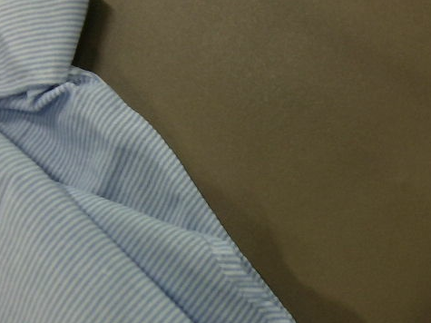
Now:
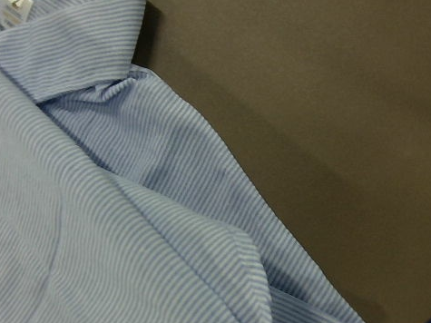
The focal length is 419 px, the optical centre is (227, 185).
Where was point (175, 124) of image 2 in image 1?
[120, 138]
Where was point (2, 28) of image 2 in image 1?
out of view
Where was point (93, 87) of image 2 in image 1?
[24, 93]
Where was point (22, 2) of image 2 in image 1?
out of view
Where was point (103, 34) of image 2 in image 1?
[39, 30]
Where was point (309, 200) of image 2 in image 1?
[281, 233]
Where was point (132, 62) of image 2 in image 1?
[73, 63]
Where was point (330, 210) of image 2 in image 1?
[306, 245]
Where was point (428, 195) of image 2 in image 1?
[425, 230]
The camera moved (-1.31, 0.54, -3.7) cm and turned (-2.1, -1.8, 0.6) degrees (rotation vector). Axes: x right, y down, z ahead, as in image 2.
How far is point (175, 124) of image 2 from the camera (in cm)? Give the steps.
In image 1: (120, 138)
Lens distortion: small
Corrected for the turn = (120, 138) rotated by (2.1, 1.8, -0.6) degrees = (133, 124)
Disparity in x = 133 - 175 = -42 px
Pixels from centre = 133 - 227 = -94 px
Depth = (focal length * move right - pixels from centre * move ahead) / disparity = (419 * (-1.31) - (-94) * (-3.7)) / (-42) = (-548.89 - 347.8) / (-42) = -896.69 / (-42) = 21.3 cm
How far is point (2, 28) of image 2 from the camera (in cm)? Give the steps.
In image 1: out of view, so can't triangulate
Estimated depth ≈ 26.2 cm
